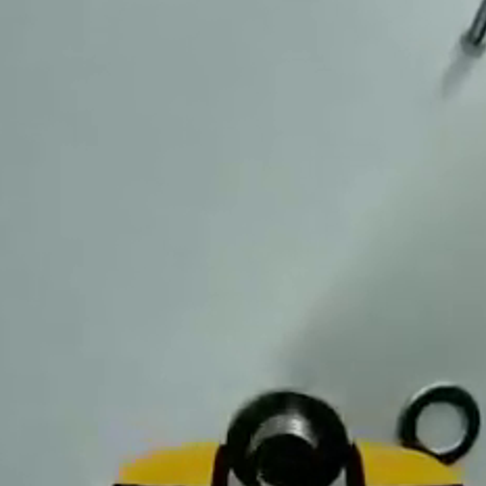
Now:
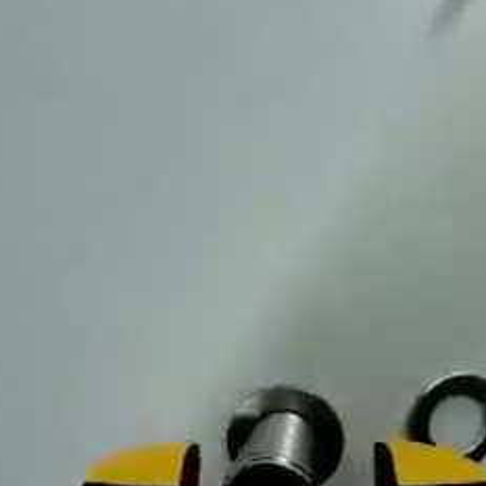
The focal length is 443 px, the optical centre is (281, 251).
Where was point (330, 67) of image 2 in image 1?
[350, 120]
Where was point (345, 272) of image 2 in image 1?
[352, 296]
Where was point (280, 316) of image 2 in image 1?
[296, 329]
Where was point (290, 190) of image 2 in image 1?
[310, 225]
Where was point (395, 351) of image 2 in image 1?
[390, 364]
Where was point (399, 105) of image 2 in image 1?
[406, 157]
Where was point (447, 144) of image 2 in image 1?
[444, 193]
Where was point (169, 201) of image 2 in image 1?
[207, 226]
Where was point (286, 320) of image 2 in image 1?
[301, 333]
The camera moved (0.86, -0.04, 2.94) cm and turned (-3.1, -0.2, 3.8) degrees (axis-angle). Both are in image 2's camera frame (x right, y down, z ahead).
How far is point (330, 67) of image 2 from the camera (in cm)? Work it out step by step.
In image 1: (350, 120)
Lens distortion: too large to triangulate
Depth by eye ≈ 16.4 cm
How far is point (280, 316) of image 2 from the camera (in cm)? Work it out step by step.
In image 1: (296, 329)
Lens distortion: small
Without the rotation = (296, 329) rotated by (3.1, 0.2, -3.8) degrees = (302, 303)
Shift in x = 302 - 280 = 22 px
Pixels from centre = 302 - 281 = 21 px
Depth = (focal length · move right - pixels from centre · move ahead) / shift = (443 · 0.86 - 21 · 2.94) / 22 = (380.98 - 61.74) / 22 = 319.24 / 22 = 14.5 cm
